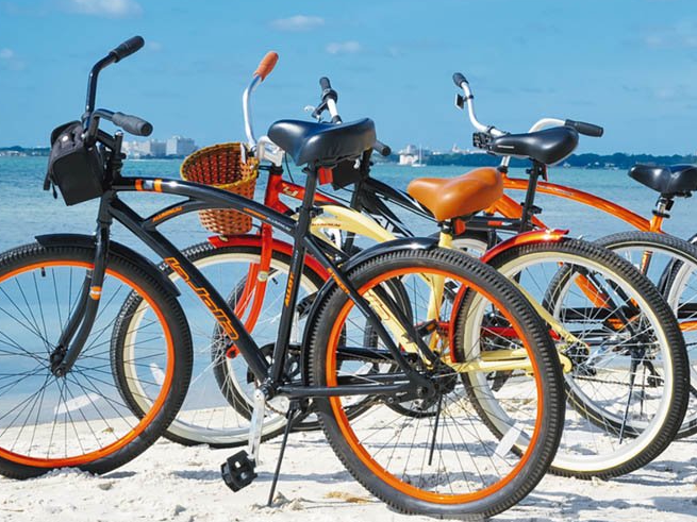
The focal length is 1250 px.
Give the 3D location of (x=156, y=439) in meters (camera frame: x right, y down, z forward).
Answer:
(-0.62, 0.57, 4.09)

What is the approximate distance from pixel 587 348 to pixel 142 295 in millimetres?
1415

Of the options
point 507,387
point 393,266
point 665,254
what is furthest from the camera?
point 507,387

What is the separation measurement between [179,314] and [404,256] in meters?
0.83

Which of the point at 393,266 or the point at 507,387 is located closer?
the point at 393,266

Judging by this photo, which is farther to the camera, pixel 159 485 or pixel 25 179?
pixel 25 179

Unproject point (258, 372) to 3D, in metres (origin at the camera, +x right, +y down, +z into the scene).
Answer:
(-0.27, 0.34, 3.81)

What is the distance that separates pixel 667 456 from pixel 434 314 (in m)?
1.10

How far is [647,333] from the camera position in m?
3.85

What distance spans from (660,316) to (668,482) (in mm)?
653

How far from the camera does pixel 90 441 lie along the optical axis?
4.83 metres

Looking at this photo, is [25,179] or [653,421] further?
[25,179]

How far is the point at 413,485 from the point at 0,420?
91.1 inches

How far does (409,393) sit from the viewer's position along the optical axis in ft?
11.7

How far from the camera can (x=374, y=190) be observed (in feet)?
14.5

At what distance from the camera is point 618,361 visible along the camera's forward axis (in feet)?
14.2

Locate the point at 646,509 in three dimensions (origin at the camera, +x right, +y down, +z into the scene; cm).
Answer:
(86, 72, 359)

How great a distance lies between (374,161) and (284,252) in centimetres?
67

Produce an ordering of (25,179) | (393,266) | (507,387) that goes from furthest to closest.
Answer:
(25,179) > (507,387) > (393,266)

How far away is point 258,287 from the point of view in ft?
13.9

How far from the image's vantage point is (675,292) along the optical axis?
4.61 meters

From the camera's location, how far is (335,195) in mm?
4475

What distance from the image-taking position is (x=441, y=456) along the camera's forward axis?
13.6ft
